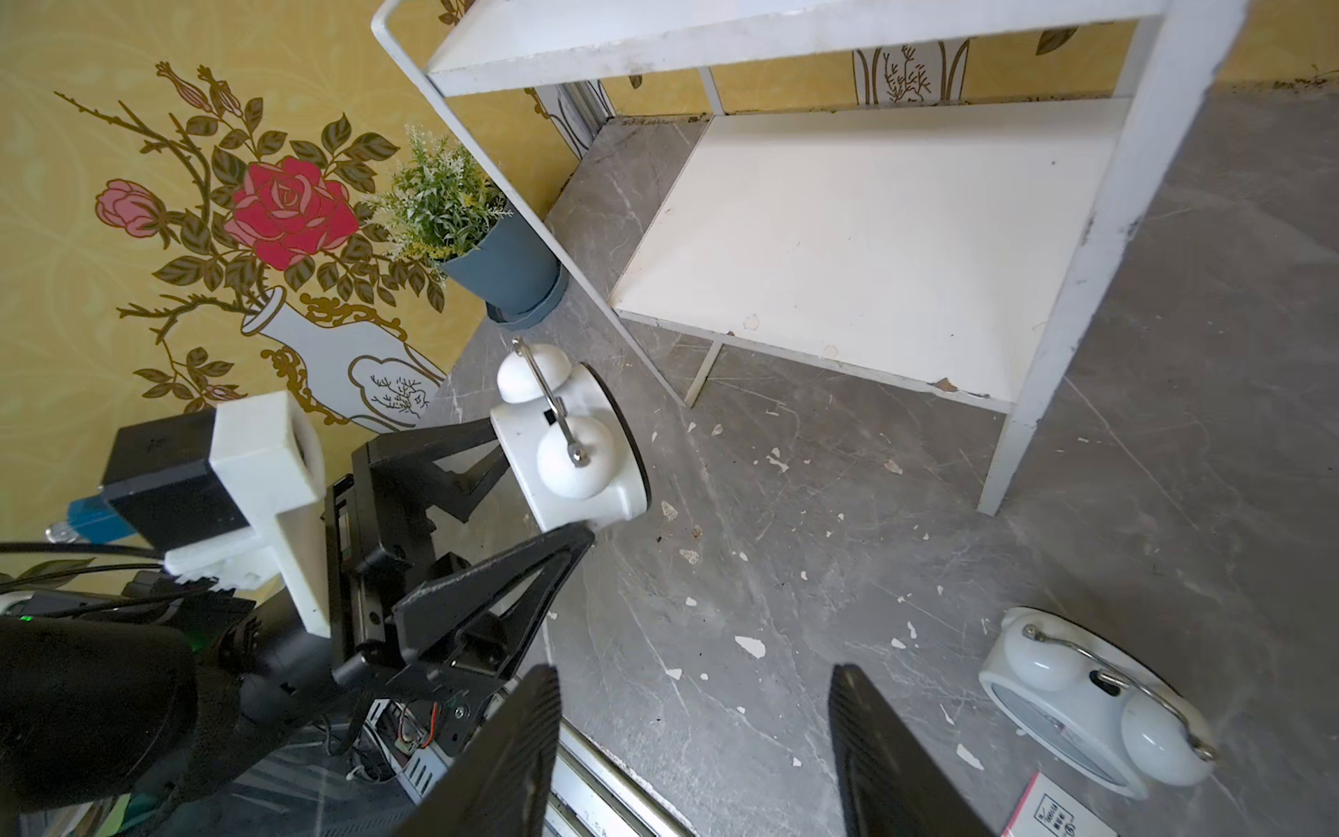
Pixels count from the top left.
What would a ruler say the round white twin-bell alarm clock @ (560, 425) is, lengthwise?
About 9.2 cm
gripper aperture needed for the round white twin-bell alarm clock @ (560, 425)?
About 5.3 cm
